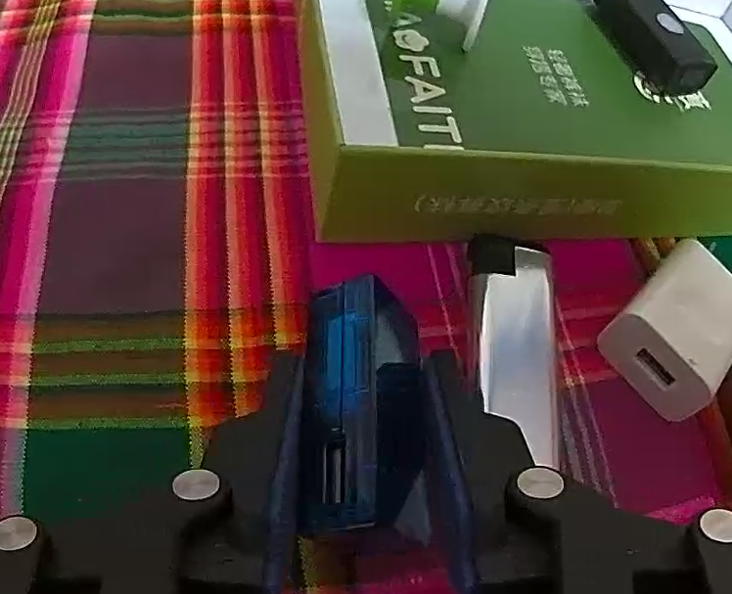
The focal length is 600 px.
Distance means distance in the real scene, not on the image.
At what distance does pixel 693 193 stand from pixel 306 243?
0.359 ft

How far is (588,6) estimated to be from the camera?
0.769 feet

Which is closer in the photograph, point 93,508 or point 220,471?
point 220,471

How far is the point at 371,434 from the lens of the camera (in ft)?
0.339

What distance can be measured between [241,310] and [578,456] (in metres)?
0.087

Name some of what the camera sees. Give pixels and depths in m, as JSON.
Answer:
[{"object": "silver lighter", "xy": [517, 351], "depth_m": 0.136}, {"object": "black lamp", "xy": [653, 37], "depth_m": 0.200}, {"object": "green tray", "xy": [555, 205], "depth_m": 0.148}, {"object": "blue box", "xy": [360, 389], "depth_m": 0.109}]

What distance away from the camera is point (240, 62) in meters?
0.178

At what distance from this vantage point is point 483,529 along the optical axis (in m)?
0.076

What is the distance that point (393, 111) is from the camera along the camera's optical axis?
0.177 m

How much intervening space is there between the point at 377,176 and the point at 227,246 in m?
0.042

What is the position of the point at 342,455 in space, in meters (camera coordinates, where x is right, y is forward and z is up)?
(-0.004, 0.104, -0.028)

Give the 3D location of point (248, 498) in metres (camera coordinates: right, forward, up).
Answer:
(-0.016, 0.080, -0.029)

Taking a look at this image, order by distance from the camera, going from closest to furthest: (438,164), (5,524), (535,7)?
(5,524) → (438,164) → (535,7)

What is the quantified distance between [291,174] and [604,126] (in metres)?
0.112

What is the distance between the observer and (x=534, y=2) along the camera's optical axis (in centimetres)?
22.6

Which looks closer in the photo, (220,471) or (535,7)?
(220,471)

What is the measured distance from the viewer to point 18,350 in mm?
122

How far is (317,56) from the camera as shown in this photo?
0.470 feet
